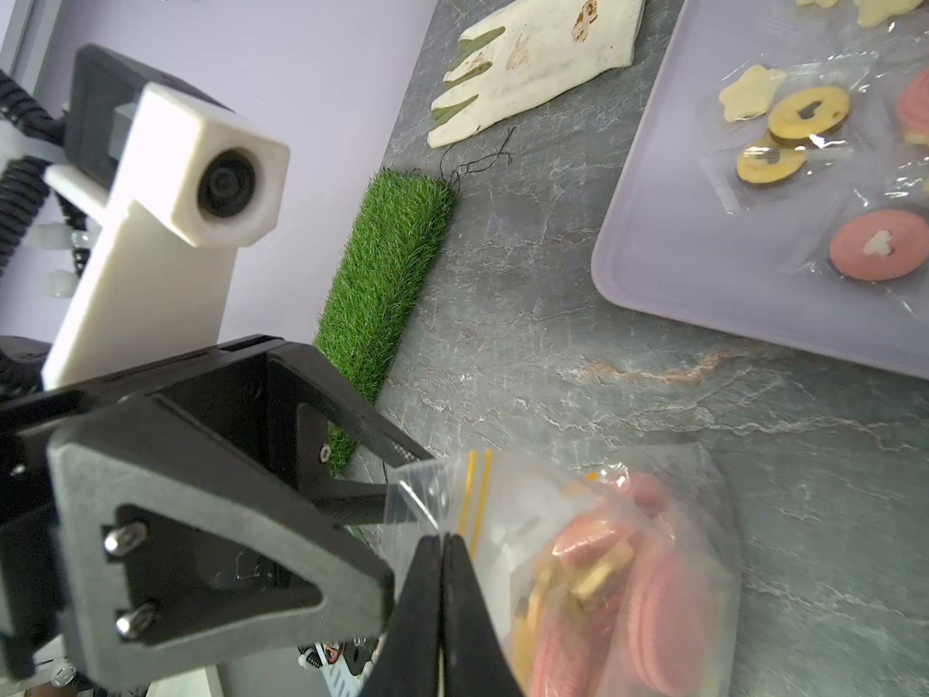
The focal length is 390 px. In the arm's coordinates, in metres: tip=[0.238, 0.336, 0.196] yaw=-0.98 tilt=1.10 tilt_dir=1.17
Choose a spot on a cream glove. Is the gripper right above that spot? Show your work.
Cream glove: pixel (540, 47)
Spot straight below the gripper: (437, 561)
Error right in the picture ≈ -0.040 m (measured in the arm's xy plane; from this camera angle, the point appears right of the landing spot)
Error up in the picture ≈ 0.396 m
Picture right, in the arm's axes = (cos(yaw), sin(yaw)) = (cos(-0.98), sin(-0.98)) = (0.557, -0.830)
Picture up, in the arm's axes = (-sin(yaw), cos(yaw)) = (0.830, 0.557)
Move = error right * picture right + error up * picture up = -0.040 * (0.557, -0.830) + 0.396 * (0.830, 0.557) = (0.306, 0.254) m
Target = tip + move = (0.238, 0.336) + (0.306, 0.254) = (0.544, 0.590) m
Distance to move = sqrt(0.306^2 + 0.254^2) = 0.398 m
Lined up (within 0.02 m)? 0.398 >= 0.02, so no
